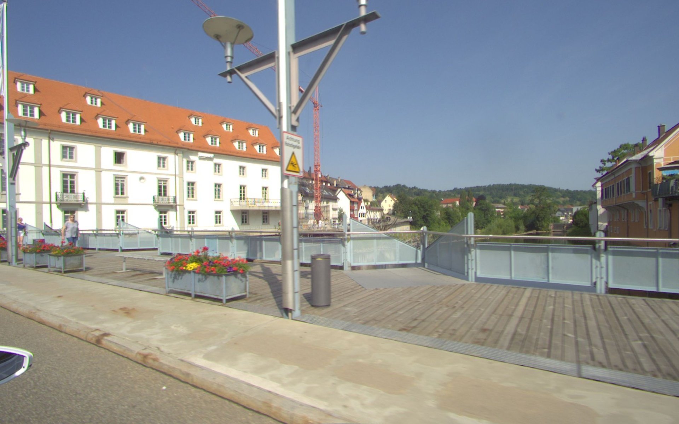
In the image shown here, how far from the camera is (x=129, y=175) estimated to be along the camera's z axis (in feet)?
129

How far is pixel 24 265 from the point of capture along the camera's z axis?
11.1 meters

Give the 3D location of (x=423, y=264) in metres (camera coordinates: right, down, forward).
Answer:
(2.33, 1.23, 9.68)

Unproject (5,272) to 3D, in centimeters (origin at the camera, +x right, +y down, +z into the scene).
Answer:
(-925, 145, 962)

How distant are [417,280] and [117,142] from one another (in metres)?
41.8

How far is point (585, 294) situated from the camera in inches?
251

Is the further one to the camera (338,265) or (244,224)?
(244,224)

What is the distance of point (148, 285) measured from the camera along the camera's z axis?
24.4ft

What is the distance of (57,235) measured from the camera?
20123 mm

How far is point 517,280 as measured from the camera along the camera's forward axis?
707 centimetres

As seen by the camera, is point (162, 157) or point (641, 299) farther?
point (162, 157)

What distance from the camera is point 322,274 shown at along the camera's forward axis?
5.48 metres

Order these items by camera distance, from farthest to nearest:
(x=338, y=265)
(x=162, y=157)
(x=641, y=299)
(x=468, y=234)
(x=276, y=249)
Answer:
1. (x=162, y=157)
2. (x=276, y=249)
3. (x=338, y=265)
4. (x=468, y=234)
5. (x=641, y=299)

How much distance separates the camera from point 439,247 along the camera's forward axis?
8.95m

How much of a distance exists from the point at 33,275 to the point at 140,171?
1385 inches

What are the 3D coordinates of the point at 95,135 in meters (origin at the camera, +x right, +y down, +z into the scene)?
(-25.79, -8.46, 36.64)

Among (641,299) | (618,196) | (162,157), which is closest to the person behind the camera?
(641,299)

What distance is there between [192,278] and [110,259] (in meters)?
8.75

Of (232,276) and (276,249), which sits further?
(276,249)

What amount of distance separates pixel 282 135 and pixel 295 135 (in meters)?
0.50

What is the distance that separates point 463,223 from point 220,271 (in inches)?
206

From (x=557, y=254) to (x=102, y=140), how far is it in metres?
43.9

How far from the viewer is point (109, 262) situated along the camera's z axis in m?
11.7
